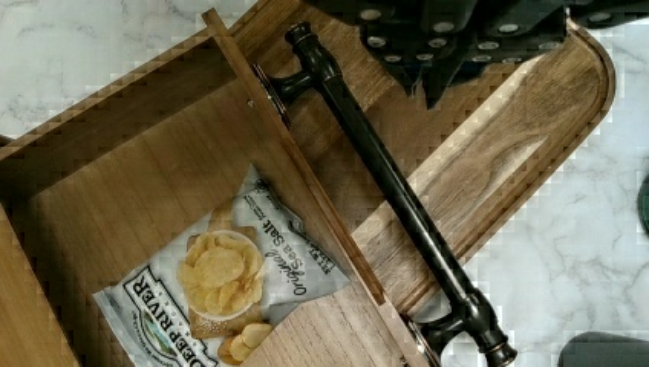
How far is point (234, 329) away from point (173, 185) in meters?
0.144

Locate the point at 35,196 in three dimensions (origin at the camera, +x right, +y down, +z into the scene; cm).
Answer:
(-27.0, 1.6, 43.3)

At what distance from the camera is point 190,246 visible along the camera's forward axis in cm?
38.8

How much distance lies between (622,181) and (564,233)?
2.96 inches

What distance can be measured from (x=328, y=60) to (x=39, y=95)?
0.334 m

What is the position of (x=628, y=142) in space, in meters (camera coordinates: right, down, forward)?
(0.283, -0.034, 0.452)

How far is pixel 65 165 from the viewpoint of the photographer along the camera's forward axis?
419 millimetres

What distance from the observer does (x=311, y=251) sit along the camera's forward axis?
14.98 inches

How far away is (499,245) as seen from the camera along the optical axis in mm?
443

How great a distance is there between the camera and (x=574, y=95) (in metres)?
0.442

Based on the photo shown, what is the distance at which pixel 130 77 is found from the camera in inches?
14.43

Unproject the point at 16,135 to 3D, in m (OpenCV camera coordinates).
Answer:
(-0.330, -0.045, 0.494)

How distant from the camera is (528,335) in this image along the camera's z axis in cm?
42.9

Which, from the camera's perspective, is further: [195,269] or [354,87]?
[354,87]

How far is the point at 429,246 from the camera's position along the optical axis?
0.361 m

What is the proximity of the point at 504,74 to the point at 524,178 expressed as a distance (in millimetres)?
101

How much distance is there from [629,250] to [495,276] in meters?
0.126

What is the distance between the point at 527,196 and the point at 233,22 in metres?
0.344

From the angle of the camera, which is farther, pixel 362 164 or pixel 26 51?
pixel 26 51

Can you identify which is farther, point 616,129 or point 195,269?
point 616,129

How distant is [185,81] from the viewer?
0.405m
